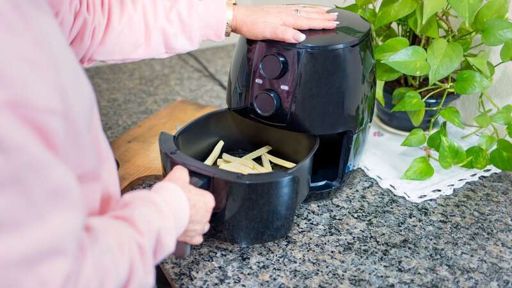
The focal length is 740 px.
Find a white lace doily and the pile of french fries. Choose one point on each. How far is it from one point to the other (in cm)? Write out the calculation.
White lace doily: pixel (400, 158), depth: about 147.8 cm
Pile of french fries: pixel (246, 160), depth: about 127.8 cm
Gap in the image plane: about 30.5 cm
Depth gap = 147.8 - 127.8 = 20.0 cm
Distance = sqrt(gap in the image plane^2 + depth gap^2) = sqrt(30.5^2 + 20.0^2) = 36.5 cm
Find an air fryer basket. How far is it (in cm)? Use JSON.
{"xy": [240, 191], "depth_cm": 112.6}
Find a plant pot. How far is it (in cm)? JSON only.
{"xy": [403, 116], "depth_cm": 153.5}
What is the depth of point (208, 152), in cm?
131.5
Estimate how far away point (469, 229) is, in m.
1.284
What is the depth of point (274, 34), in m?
1.199
